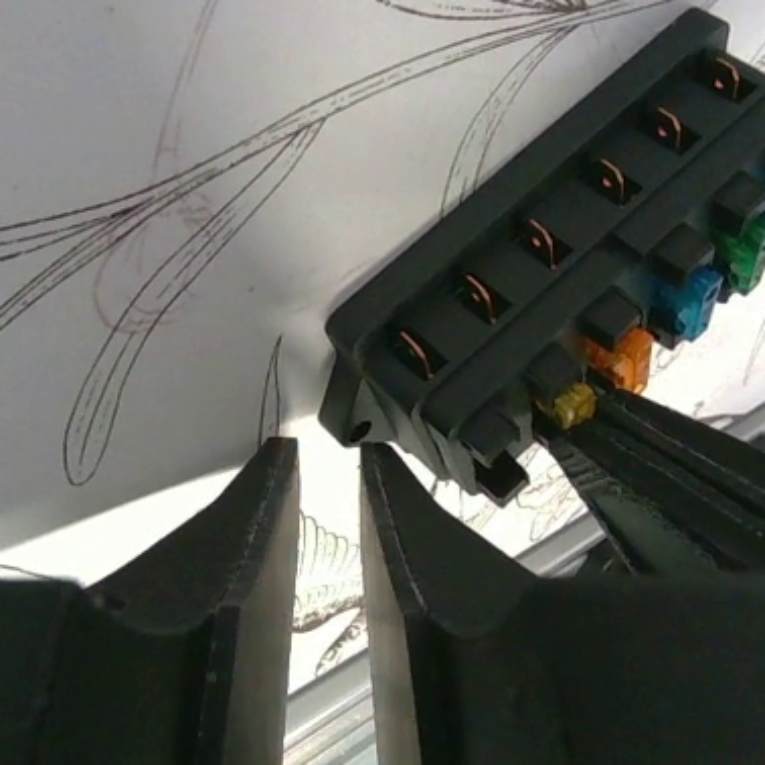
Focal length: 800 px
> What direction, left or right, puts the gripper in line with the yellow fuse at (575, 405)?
right
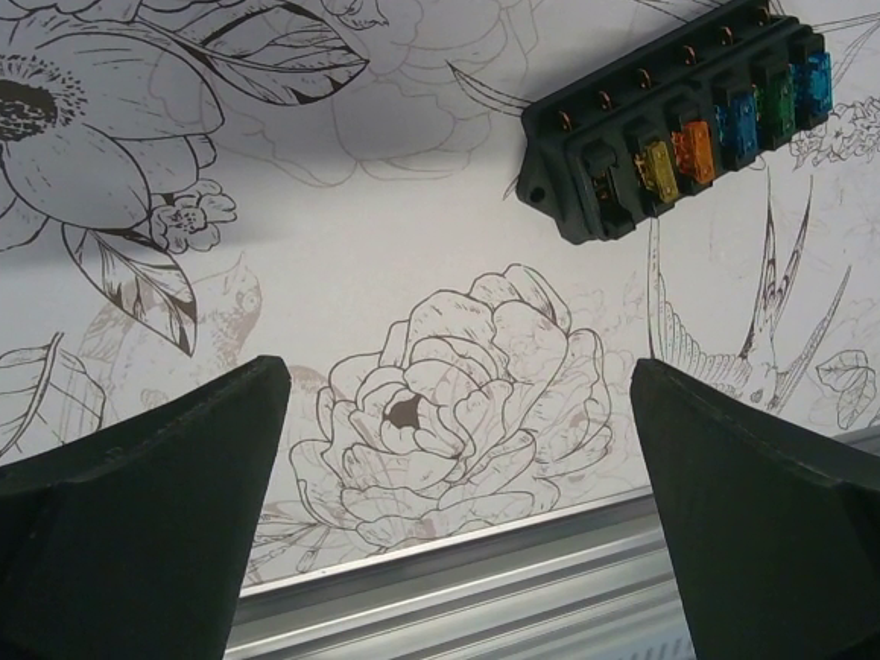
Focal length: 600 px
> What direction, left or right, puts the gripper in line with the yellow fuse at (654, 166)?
right
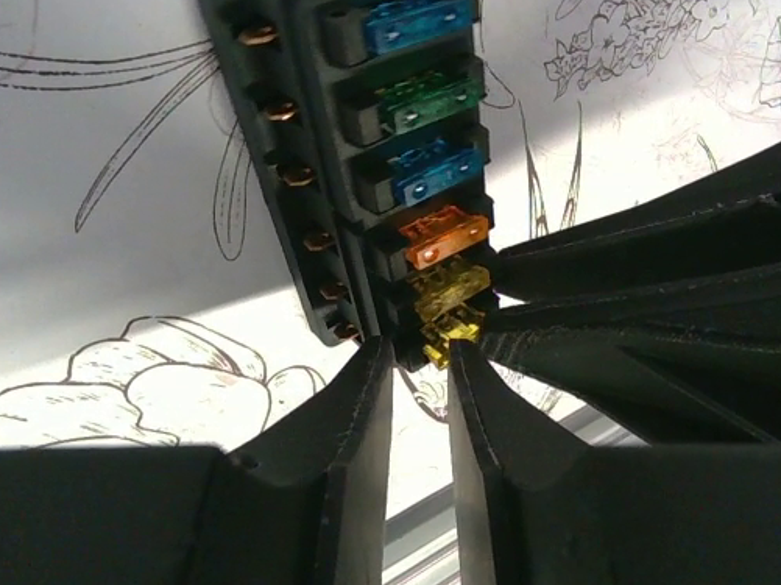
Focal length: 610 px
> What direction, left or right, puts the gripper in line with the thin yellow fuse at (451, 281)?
right
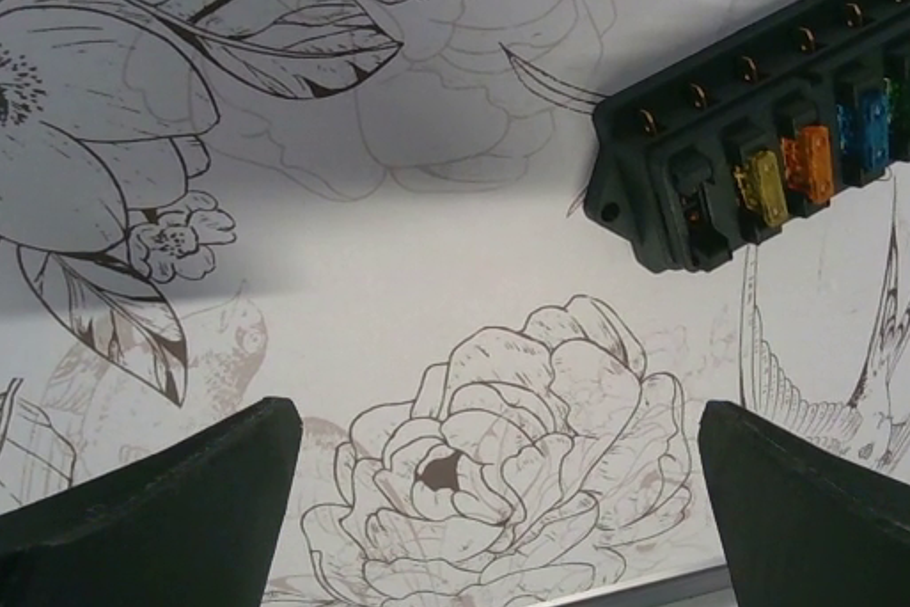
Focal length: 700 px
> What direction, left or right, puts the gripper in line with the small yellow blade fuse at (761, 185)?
right
